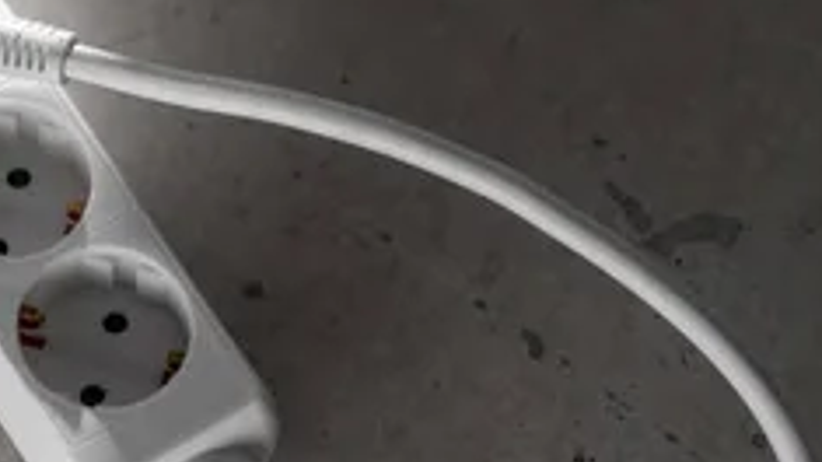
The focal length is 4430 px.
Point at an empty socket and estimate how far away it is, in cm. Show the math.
Location: (103, 330)
Opposite edges: (19, 330), (190, 334)
Span in pixels = √((190 - 19)² + (334 - 330)²) = 171 px
Actual span ≈ 4.0 cm
Distance = focal length · actual span / span in pixels = 4430 · 4.0 / 171 = 103.6 cm
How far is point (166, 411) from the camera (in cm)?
100.1
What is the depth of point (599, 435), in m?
1.04
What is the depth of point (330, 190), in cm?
107.4
